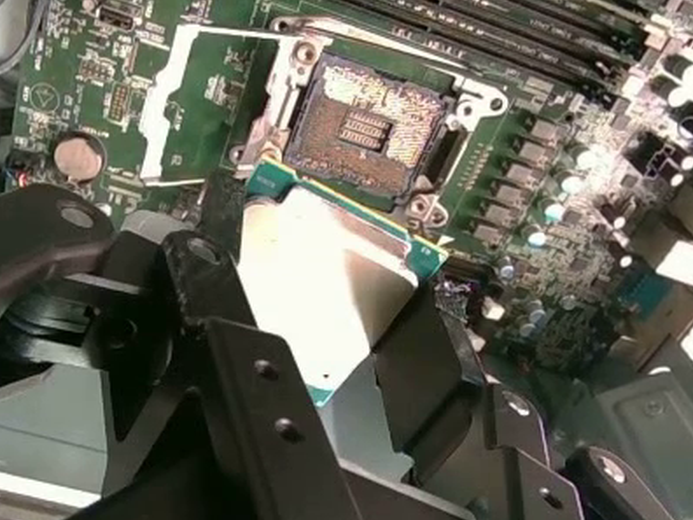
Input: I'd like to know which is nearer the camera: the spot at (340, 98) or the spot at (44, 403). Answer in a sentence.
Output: The spot at (44, 403) is the nearer one.
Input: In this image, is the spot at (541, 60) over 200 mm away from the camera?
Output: Yes
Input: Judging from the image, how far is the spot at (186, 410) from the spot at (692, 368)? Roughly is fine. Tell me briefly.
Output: Straight line: 283 mm.
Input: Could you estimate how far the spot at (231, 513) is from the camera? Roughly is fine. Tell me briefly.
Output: Roughly 71 mm.
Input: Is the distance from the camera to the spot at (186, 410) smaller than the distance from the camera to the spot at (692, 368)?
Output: Yes
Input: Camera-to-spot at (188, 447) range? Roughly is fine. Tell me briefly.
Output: 84 mm or so.
